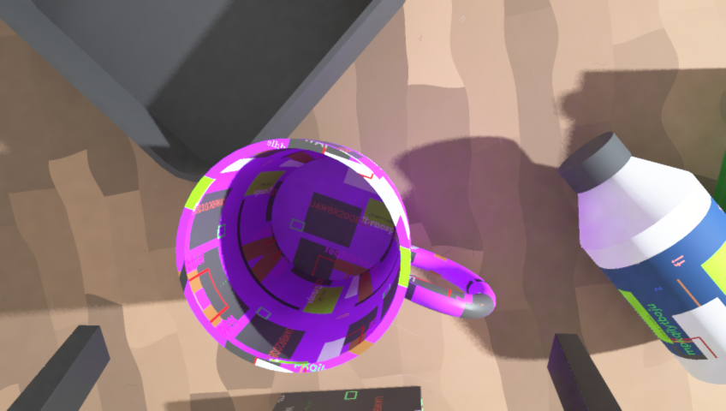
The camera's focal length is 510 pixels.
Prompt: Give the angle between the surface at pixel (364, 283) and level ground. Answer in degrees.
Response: 83°.

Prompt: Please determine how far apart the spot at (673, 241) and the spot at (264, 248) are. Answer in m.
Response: 0.193m.

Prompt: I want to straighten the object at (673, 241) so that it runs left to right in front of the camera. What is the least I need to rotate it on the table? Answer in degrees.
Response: 49°.

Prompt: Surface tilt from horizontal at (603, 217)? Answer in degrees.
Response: 55°.

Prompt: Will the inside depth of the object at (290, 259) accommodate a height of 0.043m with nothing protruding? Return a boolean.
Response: True

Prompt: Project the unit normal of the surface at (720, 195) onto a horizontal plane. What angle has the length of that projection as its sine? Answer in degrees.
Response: 90°.

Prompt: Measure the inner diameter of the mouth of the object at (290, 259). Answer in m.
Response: 0.082m.

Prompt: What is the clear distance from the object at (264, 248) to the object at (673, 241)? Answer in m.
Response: 0.051m.

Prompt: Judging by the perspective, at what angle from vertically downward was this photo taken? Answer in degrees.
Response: 9°.

